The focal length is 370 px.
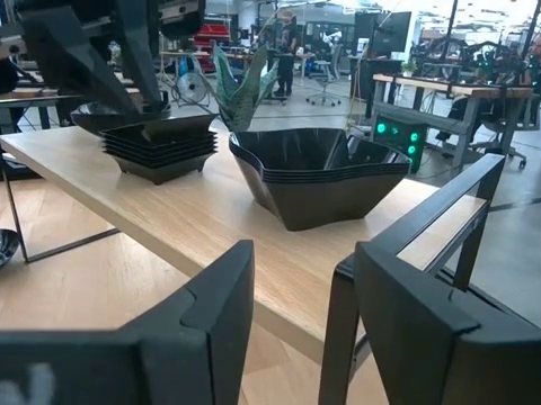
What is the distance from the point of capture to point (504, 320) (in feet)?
0.21

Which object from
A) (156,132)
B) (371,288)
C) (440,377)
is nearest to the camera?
(440,377)

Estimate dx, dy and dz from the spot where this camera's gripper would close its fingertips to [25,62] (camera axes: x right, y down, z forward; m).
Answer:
(-0.183, -0.118, 0.146)

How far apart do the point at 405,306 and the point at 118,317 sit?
311 mm

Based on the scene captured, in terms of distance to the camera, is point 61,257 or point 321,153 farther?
point 61,257

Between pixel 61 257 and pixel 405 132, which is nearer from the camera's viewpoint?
pixel 61 257

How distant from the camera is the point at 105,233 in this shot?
0.46 metres

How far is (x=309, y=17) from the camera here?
4.24m

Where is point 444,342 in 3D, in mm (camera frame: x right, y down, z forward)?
(29, 23, 60)

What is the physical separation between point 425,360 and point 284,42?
4.71m

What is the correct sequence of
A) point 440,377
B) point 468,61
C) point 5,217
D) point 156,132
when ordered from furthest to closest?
1. point 468,61
2. point 5,217
3. point 156,132
4. point 440,377

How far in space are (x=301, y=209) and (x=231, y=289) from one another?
13.2 cm

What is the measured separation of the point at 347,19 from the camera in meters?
4.24

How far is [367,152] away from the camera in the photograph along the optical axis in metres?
0.25

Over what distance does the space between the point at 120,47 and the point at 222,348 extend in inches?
9.49

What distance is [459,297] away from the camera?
0.231ft

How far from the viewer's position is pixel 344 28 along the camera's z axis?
14.028 feet

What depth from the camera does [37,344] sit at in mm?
35

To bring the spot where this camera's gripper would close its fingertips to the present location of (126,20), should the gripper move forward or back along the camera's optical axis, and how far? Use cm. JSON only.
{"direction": "forward", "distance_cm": 13.3}

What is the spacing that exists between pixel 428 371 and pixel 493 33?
3.91m

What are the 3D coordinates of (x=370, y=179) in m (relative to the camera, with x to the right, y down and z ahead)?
(0.053, -0.012, 0.195)

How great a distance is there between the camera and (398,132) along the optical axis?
3.32m

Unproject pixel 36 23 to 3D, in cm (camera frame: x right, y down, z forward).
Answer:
(-14.4, -11.1, 22.3)

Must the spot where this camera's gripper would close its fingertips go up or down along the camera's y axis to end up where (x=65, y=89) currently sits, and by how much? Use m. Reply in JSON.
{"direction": "up", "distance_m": 0.099}

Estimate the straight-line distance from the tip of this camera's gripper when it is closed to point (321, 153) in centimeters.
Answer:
16.0

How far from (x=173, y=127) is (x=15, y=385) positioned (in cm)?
28.3

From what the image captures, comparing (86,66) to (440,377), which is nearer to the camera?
(440,377)
